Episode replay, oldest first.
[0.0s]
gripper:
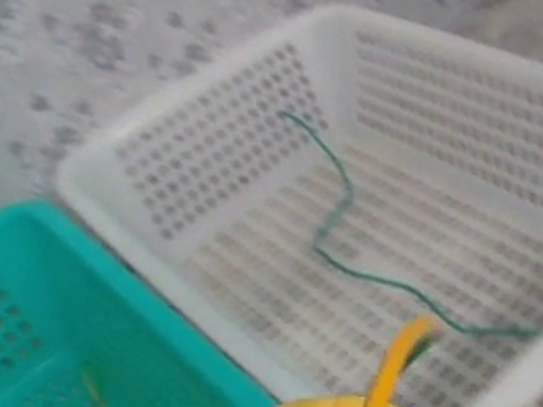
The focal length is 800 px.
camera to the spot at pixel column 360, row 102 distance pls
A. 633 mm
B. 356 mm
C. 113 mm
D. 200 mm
A
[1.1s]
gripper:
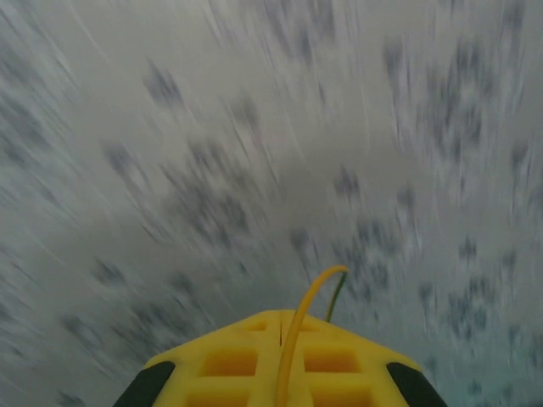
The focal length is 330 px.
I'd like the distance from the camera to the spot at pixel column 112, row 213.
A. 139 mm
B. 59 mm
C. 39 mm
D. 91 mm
A
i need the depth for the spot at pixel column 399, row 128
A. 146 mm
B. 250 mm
A
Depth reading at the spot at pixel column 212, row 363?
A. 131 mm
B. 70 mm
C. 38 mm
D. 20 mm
B
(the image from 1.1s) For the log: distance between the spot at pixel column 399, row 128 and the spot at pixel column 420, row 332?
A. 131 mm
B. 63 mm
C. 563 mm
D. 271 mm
A
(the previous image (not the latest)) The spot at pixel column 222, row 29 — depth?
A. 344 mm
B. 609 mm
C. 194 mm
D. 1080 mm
B
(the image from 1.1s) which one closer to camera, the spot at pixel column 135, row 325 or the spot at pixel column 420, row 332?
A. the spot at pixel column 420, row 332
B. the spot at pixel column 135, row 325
B
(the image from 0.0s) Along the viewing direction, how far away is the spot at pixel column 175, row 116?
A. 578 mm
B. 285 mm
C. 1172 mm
A
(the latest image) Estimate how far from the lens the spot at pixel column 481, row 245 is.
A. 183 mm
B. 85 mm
A
